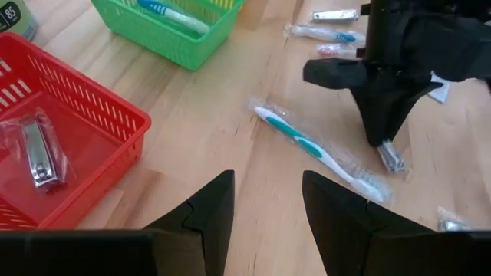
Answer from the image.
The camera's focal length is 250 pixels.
**Question:** Please say whether the red tray near column 92, row 115 lies to the right of the robot's hand.
**Answer:** No

**Question:** What's the approach-axis offset to the red tray near column 92, row 115 from the fingertips in centimeters? Just the number.
**Answer:** 12.3

